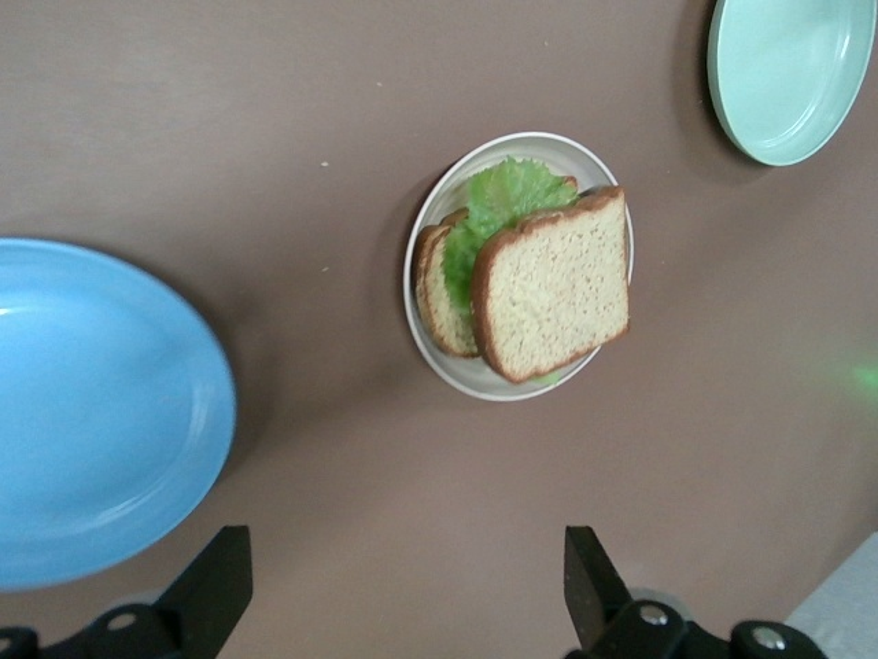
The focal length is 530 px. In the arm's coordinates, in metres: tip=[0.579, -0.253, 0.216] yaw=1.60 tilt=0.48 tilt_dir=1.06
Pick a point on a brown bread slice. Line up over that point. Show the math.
Brown bread slice: at (550, 275)
Spot straight below the gripper: (292, 333)
Error right in the picture ≈ 0.167 m
Error up in the picture ≈ 0.032 m
Picture right, in the arm's axes = (cos(yaw), sin(yaw)) = (cos(1.60), sin(1.60)) = (-0.029, 1.000)
Picture up, in the arm's axes = (-sin(yaw), cos(yaw)) = (-1.000, -0.029)
Move = error right × picture right + error up × picture up = 0.167 × (-0.029, 1.000) + 0.032 × (-1.000, -0.029) = (-0.037, 0.166) m
New position = tip + move = (0.579, -0.253) + (-0.037, 0.166) = (0.542, -0.087) m
Distance to move = √((-0.037)² + 0.166²) = 0.170 m
Lined up before the move (within 0.02 m)? 0.170 ≥ 0.02, so no
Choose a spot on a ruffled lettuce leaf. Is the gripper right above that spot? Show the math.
Ruffled lettuce leaf: at (513, 188)
Spot straight below the gripper: (292, 333)
Error right in the picture ≈ 0.155 m
Error up in the picture ≈ 0.089 m
Picture right, in the arm's axes = (cos(yaw), sin(yaw)) = (cos(1.60), sin(1.60)) = (-0.029, 1.000)
Picture up, in the arm's axes = (-sin(yaw), cos(yaw)) = (-1.000, -0.029)
Move = error right × picture right + error up × picture up = 0.155 × (-0.029, 1.000) + 0.089 × (-1.000, -0.029) = (-0.093, 0.152) m
New position = tip + move = (0.579, -0.253) + (-0.093, 0.152) = (0.486, -0.101) m
Distance to move = √((-0.093)² + 0.152²) = 0.178 m
Lined up (within 0.02 m)? 0.178 ≥ 0.02, so no
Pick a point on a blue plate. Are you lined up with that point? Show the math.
Blue plate: at (117, 387)
Spot straight below the gripper: (292, 333)
Error right in the picture ≈ -0.105 m
Error up in the picture ≈ -0.014 m
Picture right, in the arm's axes = (cos(yaw), sin(yaw)) = (cos(1.60), sin(1.60)) = (-0.029, 1.000)
Picture up, in the arm's axes = (-sin(yaw), cos(yaw)) = (-1.000, -0.029)
Move = error right × picture right + error up × picture up = -0.105 × (-0.029, 1.000) + (-0.014) × (-1.000, -0.029) = (0.017, -0.105) m
New position = tip + move = (0.579, -0.253) + (0.017, -0.105) = (0.596, -0.358) m
Distance to move = √(0.017² + (-0.105)²) = 0.106 m
Lined up (within 0.02 m)? 0.106 ≥ 0.02, so no
